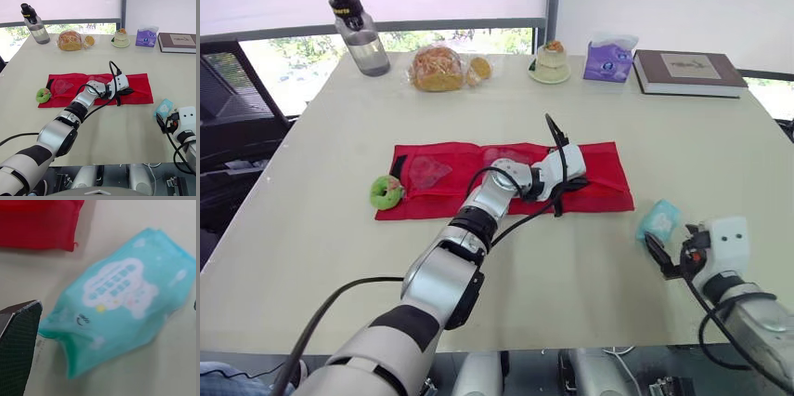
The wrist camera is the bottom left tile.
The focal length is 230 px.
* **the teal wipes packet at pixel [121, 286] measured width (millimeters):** 54
